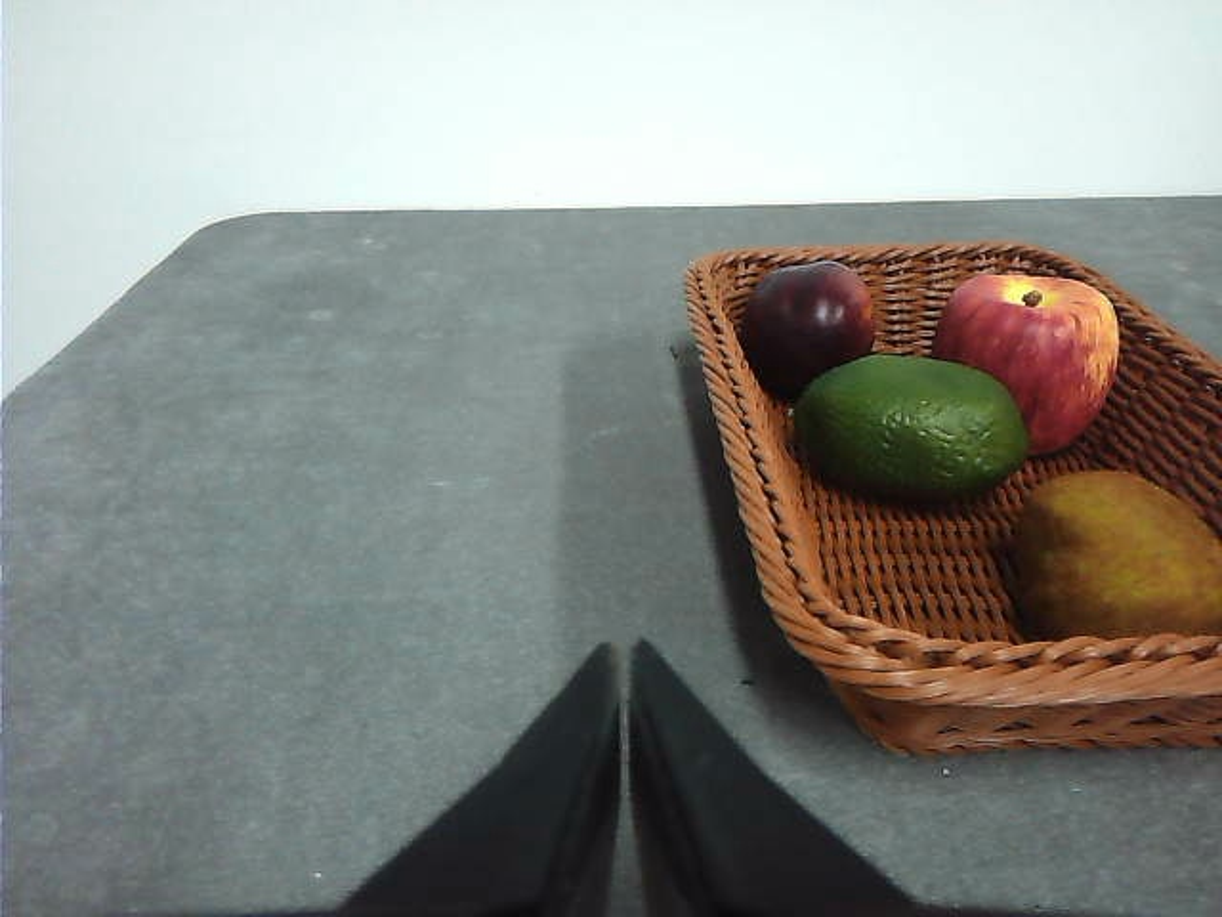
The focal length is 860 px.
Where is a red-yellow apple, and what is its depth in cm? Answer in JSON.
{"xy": [1032, 344], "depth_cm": 33.3}
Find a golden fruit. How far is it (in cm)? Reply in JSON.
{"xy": [1117, 554], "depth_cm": 25.0}
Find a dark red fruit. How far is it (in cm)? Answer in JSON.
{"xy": [806, 321], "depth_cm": 37.8}
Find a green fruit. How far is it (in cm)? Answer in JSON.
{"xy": [911, 426], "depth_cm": 30.9}
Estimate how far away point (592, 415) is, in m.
0.415
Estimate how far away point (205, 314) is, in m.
0.516
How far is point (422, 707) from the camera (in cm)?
26.6
